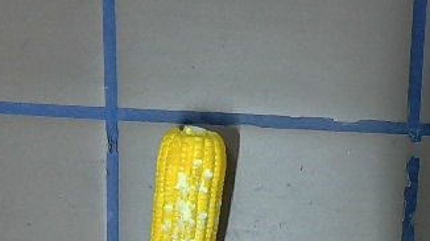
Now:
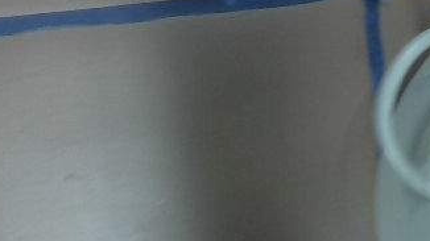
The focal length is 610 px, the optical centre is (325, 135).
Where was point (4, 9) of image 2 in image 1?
out of view
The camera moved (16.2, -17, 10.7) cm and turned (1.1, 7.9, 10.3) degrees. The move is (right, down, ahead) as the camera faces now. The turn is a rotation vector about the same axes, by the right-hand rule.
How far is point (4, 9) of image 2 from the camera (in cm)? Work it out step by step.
In image 1: out of view, so can't triangulate
Depth ≈ 33.6 cm
